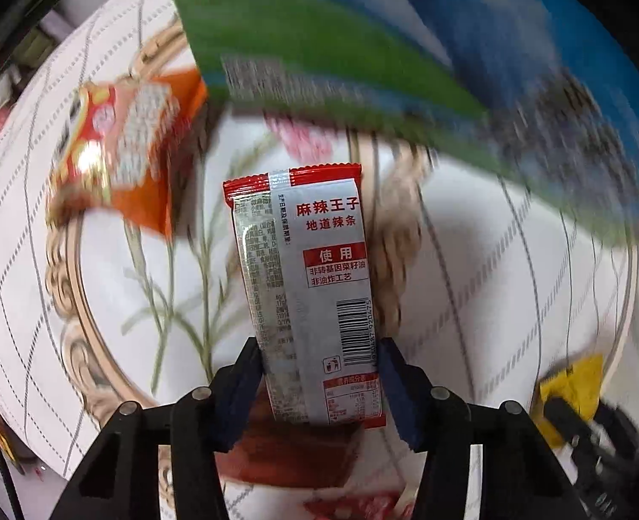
The distance from the camera to the point at column 339, row 264 is 10.4 cm.
Seen from the camera, the point at column 537, row 339 lies at a depth of 13.7 cm.
The distance from the camera to the point at column 295, row 274 is 10.4 cm.
The estimated depth of the point at column 272, row 291 from the camera is 10.4 cm.
